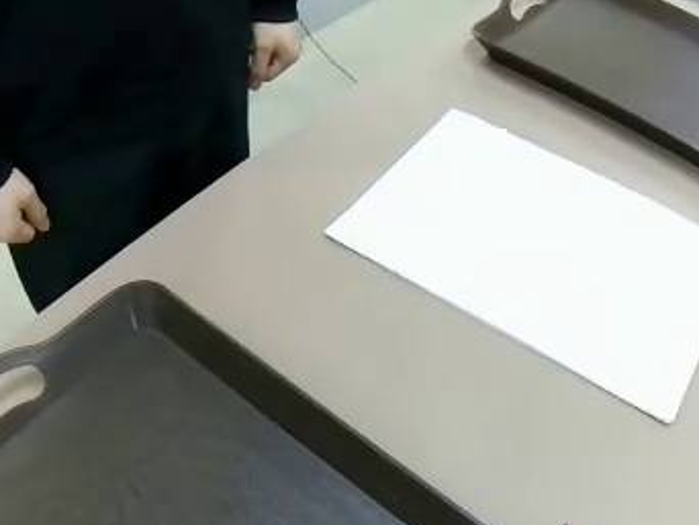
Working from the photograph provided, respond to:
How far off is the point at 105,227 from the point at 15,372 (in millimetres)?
284

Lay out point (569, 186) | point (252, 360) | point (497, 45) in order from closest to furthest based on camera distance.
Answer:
1. point (252, 360)
2. point (569, 186)
3. point (497, 45)

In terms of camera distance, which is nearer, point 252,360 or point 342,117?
point 252,360

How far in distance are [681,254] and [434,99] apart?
27.8cm

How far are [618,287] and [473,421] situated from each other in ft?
0.598

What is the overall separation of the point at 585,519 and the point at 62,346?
0.368m

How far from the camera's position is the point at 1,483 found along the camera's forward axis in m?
0.421

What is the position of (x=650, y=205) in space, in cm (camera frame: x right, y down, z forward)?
(27.3, -5.7, 63.2)

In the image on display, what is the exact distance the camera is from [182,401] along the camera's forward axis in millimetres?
470

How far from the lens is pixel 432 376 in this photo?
1.628 feet

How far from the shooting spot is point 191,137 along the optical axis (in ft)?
2.427

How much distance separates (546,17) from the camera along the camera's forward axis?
32.99 inches

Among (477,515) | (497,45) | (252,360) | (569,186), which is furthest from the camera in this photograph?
(497,45)

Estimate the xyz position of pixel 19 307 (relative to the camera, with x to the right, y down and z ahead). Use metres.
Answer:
(-0.803, 0.094, 1.670)

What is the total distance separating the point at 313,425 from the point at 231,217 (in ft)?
0.681

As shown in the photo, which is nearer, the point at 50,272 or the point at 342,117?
the point at 342,117

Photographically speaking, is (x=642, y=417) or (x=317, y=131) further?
(x=317, y=131)

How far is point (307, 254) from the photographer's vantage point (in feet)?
1.850

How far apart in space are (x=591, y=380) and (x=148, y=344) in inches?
12.40

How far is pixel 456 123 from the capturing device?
686 millimetres

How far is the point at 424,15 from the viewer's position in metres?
2.662

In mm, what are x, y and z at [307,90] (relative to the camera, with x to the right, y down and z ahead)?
(-128, -543, 2279)

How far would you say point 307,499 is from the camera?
0.429 m
